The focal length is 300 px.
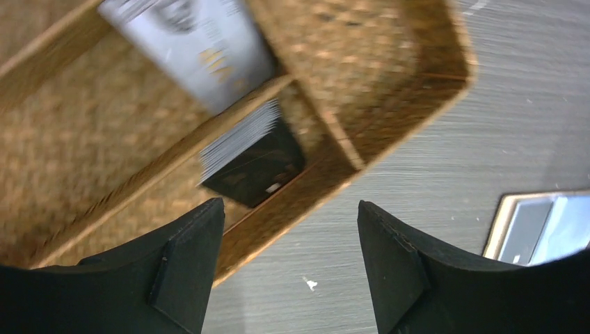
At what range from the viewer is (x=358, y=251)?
12.16 inches

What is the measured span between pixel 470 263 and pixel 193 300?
88 millimetres

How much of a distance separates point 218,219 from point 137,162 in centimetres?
12.4

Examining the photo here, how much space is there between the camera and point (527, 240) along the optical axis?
349mm

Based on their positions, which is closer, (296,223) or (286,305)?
(296,223)

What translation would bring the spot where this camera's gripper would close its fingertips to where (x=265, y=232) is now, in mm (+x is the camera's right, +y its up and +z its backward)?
(-19, -29, -73)

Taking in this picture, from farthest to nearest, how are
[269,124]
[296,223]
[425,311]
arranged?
[296,223] → [269,124] → [425,311]

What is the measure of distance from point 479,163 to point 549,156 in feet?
0.296

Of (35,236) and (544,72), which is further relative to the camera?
(544,72)

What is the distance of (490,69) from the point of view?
27.2cm

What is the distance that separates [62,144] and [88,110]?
0.032 metres

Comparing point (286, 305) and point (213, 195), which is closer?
point (213, 195)

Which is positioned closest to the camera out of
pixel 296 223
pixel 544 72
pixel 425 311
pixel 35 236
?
pixel 425 311

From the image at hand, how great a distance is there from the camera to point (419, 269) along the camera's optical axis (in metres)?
0.077

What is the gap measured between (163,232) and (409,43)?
0.233 metres

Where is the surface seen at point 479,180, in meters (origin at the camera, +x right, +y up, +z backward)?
(0.194, -0.013, -0.313)

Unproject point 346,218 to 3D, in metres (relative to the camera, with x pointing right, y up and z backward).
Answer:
(0.050, -0.049, -0.291)

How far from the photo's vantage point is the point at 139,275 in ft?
0.229

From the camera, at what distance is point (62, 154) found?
0.214m

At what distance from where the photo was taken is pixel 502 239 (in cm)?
34.2

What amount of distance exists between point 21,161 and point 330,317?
0.314m

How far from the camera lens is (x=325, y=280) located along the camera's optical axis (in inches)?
12.30

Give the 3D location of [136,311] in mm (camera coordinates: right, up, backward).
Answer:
(-36, -33, -68)

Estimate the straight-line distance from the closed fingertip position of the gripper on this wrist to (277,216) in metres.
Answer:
0.086

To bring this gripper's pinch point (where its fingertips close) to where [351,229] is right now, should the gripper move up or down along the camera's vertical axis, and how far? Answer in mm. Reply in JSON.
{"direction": "down", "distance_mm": 42}

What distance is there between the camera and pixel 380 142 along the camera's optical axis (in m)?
0.220

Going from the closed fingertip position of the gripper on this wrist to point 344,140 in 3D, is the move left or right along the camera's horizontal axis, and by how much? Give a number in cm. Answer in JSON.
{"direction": "right", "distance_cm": 3.5}
